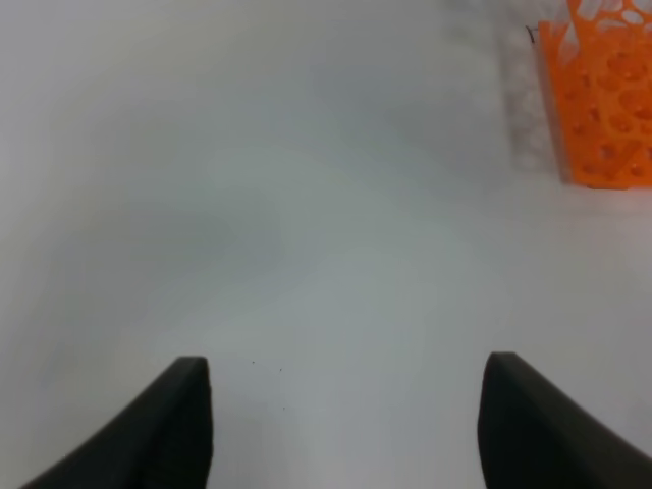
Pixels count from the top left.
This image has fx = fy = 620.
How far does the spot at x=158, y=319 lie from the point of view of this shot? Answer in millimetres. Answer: 376 millimetres
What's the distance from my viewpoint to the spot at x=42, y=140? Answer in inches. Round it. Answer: 17 inches
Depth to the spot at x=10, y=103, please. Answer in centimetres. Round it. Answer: 45 centimetres
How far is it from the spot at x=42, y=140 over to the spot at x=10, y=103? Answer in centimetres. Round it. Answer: 4 centimetres
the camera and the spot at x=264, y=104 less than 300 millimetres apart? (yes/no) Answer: No
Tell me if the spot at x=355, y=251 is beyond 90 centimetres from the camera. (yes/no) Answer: No
